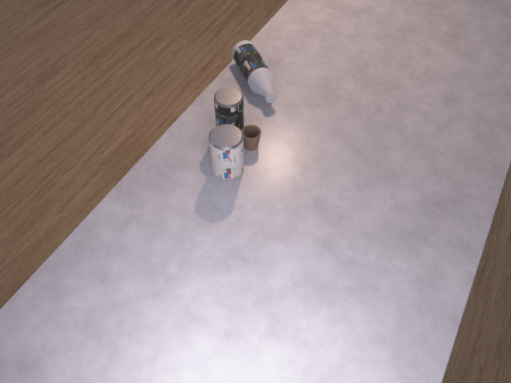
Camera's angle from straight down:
36 deg
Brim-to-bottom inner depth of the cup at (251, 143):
4.4 cm
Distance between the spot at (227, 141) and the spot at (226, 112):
9.3 cm
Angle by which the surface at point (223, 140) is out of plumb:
90 deg
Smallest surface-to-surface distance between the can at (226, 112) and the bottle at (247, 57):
8.8 cm
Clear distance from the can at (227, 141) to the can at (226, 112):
3.8 cm
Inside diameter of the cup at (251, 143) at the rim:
3.7 cm
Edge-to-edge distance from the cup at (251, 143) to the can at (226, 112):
0.7 cm
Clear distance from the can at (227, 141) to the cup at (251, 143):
2.7 cm
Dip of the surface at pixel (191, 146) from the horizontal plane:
0 deg
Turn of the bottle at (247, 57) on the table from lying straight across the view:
68 deg
